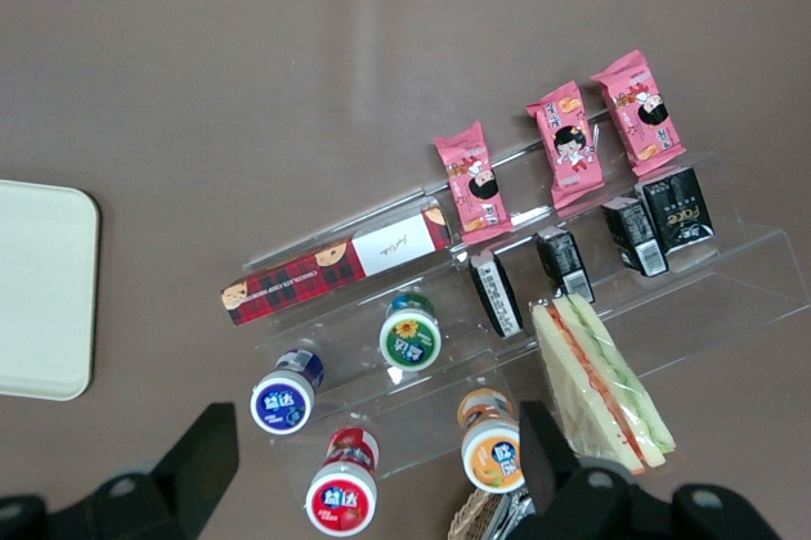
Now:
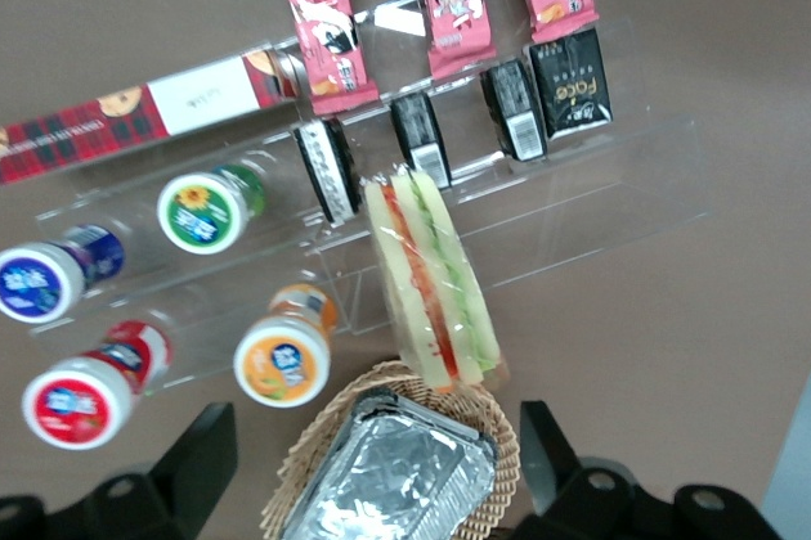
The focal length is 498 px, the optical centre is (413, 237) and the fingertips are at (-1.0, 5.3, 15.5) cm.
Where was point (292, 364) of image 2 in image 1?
[508, 457]
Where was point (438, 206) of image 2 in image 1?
[595, 321]
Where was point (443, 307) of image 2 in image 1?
[620, 404]
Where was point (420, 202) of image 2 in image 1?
[580, 319]
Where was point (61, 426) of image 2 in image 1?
[331, 517]
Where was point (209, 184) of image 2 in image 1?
[417, 318]
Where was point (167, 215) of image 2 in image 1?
[387, 344]
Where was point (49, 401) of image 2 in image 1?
[324, 498]
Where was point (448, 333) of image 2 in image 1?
[629, 425]
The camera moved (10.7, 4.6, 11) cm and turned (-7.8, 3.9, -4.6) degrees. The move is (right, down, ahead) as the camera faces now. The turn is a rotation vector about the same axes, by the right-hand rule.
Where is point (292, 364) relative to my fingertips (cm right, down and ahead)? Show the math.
Same point in image 1: (508, 457)
Lens distortion: small
Corrected for the turn = (508, 457) rotated by (7.8, -3.9, 4.6) degrees = (455, 384)
Parallax in x = 455 − 292 = 163 px
Pixels from centre = 455 − 413 = 42 px
Depth = (focal length × move right − pixels from centre × move ahead) ÷ parallax = (498 × 10.7 − 42 × 11) ÷ 163 = (5328.6 − 462) ÷ 163 = 4866.6 ÷ 163 = 29.9 cm
Right of the camera = (x − centre x) × depth ÷ focal length = (292 − 413) × 29.9 ÷ 498 = -7.3 cm
Down from the camera = (y − centre y) × depth ÷ focal length = (364 − 237) × 29.9 ÷ 498 = 7.6 cm
From the fingertips = (right, down, depth) − fingertips = (-7.3, 7.6, 29.9) − (-1.0, 5.3, 15.5) = (-6.3, 2.3, 14.4) cm
Is that point where the fingertips would close? no
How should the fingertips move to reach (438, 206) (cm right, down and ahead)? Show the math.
Same point in image 1: (595, 321)
Lens distortion: small
Corrected for the turn = (595, 321) rotated by (7.8, -3.9, 4.6) degrees = (551, 264)
Parallax in x = 551 − 438 = 113 px
Pixels from centre = 551 − 413 = 138 px
Depth = (focal length × move right − pixels from centre × move ahead) ÷ parallax = (498 × 10.7 − 138 × 11) ÷ 113 = (5328.6 − 1518) ÷ 113 = 3810.6 ÷ 113 = 33.7 cm
Right of the camera = (x − centre x) × depth ÷ focal length = (438 − 413) × 33.7 ÷ 498 = 1.7 cm
Down from the camera = (y − centre y) × depth ÷ focal length = (206 − 237) × 33.7 ÷ 498 = -2.1 cm
From the fingertips = (right, down, depth) − fingertips = (1.7, -2.1, 33.7) − (-1.0, 5.3, 15.5) = (2.7, -7.4, 18.2) cm
Is that point where the fingertips would close? no
